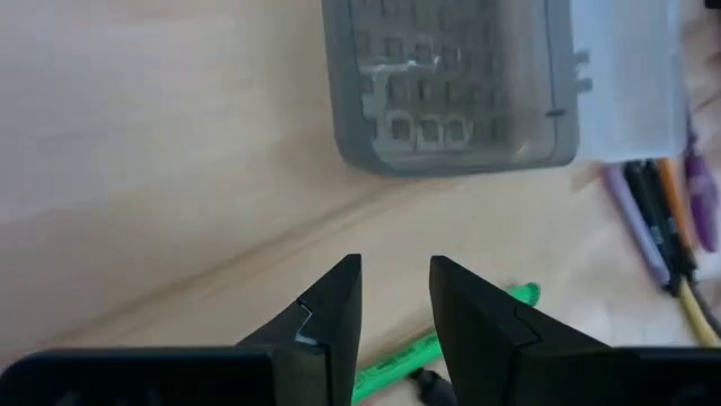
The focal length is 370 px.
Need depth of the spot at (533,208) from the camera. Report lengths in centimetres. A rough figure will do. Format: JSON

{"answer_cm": 25}

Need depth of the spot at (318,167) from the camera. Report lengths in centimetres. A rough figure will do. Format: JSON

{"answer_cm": 15}

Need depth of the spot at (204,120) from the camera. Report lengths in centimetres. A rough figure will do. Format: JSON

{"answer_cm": 13}

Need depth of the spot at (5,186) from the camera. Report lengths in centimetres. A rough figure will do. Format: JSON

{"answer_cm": 10}

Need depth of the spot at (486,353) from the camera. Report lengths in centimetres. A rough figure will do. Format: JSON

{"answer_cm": 7}

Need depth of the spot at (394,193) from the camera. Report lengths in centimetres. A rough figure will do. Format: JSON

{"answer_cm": 17}

